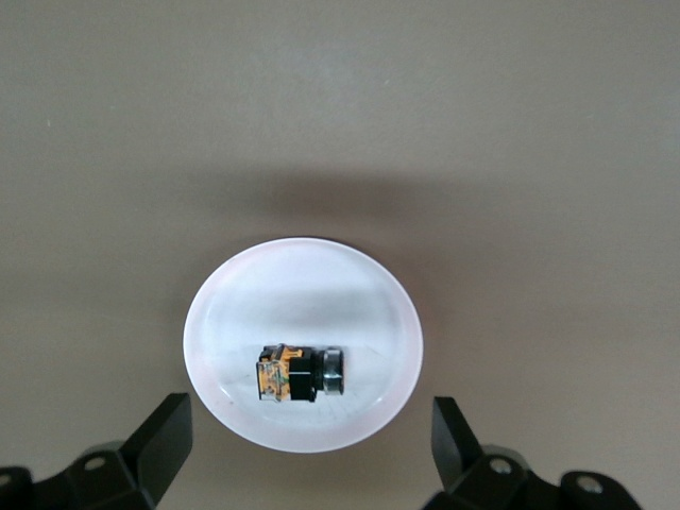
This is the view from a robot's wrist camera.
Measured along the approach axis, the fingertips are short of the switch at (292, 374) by 14 centimeters.
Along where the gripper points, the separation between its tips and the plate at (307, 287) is 16 centimeters.
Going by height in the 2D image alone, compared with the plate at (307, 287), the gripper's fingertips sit lower.
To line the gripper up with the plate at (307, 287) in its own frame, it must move 2 centimeters up.
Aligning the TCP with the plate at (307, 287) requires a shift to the left.
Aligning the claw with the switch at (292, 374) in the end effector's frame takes 3 centimeters left and 5 centimeters down.
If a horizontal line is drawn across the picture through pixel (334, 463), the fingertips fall above it.
